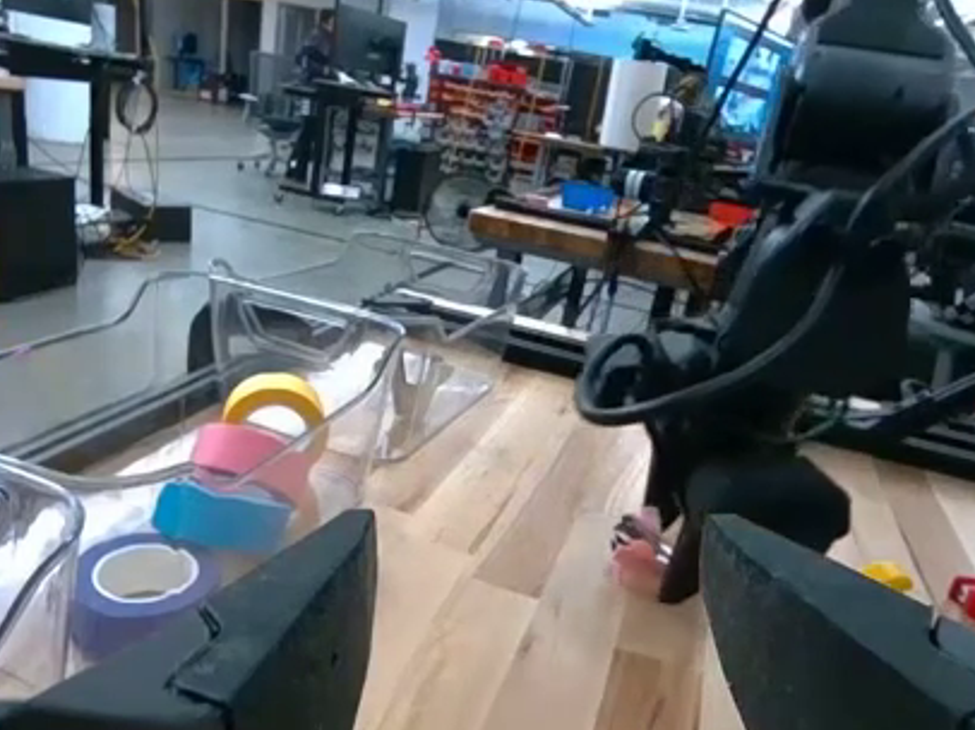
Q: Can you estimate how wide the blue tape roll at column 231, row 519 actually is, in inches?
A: Approx. 1.1 in.
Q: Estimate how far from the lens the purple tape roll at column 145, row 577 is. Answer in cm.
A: Approx. 33.4 cm.
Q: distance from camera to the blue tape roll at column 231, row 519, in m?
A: Approx. 0.366 m.
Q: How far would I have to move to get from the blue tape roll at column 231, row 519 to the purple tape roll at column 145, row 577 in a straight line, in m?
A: Approx. 0.047 m.
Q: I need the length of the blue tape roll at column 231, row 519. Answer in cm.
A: Approx. 6.1 cm.
